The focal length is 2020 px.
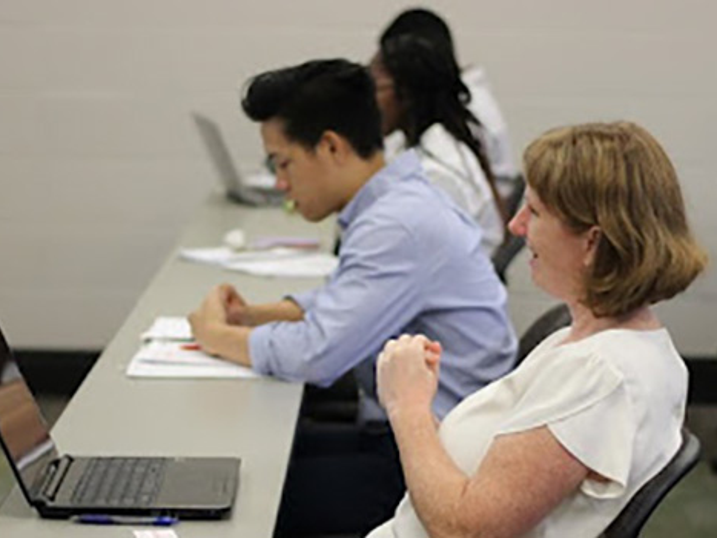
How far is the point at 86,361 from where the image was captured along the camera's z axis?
21.7ft

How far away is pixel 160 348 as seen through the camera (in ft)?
12.5

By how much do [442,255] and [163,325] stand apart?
0.71m

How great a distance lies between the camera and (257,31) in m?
6.32

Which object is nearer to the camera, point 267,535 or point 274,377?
point 267,535

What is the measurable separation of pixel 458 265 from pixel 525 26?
281cm

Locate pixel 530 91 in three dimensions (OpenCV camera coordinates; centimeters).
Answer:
(54, -55, 631)

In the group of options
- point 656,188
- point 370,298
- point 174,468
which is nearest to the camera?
point 656,188

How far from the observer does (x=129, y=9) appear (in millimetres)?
6311

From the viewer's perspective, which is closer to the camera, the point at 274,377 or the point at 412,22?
the point at 274,377

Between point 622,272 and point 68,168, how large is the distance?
4.22 meters

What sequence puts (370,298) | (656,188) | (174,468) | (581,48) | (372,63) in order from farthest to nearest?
(581,48) > (372,63) > (370,298) > (174,468) > (656,188)

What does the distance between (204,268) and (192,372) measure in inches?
52.5

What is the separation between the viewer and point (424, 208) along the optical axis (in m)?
3.62

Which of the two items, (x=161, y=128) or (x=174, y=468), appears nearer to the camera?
(x=174, y=468)

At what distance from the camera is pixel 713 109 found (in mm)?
6317

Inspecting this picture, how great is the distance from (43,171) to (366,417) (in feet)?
9.63

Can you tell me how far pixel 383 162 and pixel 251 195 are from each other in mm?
2201

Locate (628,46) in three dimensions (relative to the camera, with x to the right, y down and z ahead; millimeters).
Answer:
(839, -689, 6284)

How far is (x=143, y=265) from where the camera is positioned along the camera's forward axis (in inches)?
257

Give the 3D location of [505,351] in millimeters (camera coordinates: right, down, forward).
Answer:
(269, 150, 3684)

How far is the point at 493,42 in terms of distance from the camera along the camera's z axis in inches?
248

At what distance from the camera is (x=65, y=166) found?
6.44m
